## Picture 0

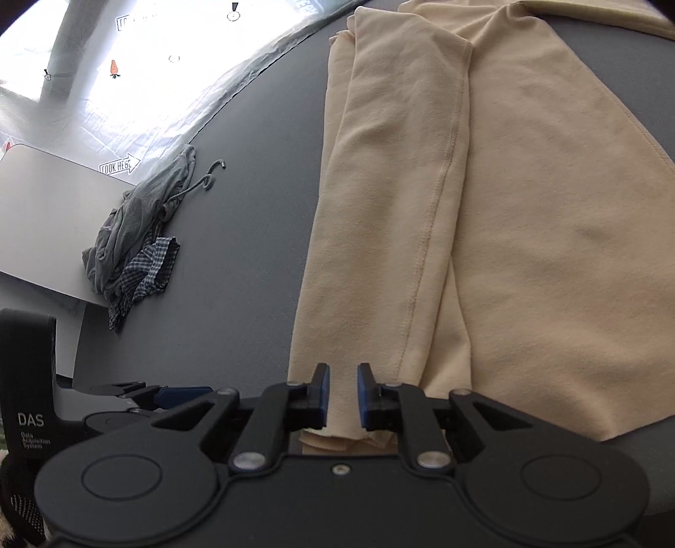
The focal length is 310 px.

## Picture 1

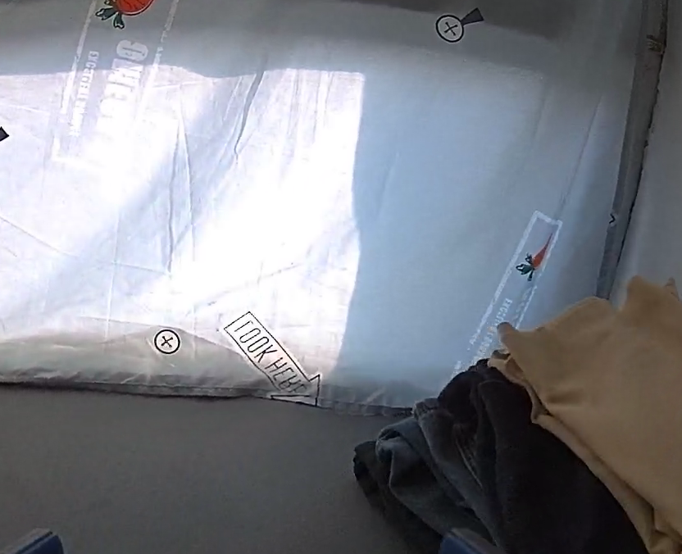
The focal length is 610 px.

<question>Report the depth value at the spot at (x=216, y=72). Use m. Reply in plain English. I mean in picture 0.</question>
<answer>Looks like 0.572 meters.</answer>
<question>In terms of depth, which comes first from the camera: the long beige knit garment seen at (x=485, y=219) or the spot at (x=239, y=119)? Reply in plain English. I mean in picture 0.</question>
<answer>The long beige knit garment seen at (x=485, y=219) is closest.</answer>
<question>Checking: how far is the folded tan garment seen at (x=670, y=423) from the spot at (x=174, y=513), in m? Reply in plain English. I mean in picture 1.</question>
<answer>Around 0.412 meters, point to point.</answer>
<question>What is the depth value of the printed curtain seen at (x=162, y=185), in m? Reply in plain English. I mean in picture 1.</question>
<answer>Somewhere near 0.593 meters.</answer>
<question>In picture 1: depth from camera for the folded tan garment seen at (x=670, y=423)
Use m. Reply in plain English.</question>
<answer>0.356 meters, roughly.</answer>
